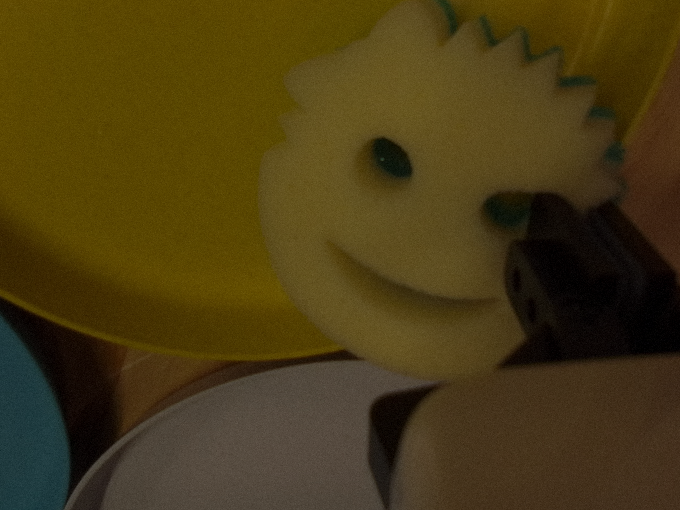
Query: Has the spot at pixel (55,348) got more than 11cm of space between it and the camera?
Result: Yes.
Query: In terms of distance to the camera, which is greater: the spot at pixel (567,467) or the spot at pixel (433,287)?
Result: The spot at pixel (433,287).
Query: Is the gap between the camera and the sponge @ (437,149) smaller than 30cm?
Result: Yes.
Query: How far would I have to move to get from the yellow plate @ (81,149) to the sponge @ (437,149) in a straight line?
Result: 11.6cm.
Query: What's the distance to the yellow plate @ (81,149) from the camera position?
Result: 19.0cm.
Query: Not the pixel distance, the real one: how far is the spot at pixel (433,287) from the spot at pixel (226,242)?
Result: 8.5cm.
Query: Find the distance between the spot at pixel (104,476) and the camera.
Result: 25.7cm.
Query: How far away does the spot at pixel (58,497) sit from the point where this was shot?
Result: 24.3cm.
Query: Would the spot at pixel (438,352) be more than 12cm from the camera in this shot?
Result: Yes.
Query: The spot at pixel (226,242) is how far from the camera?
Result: 21.4cm.
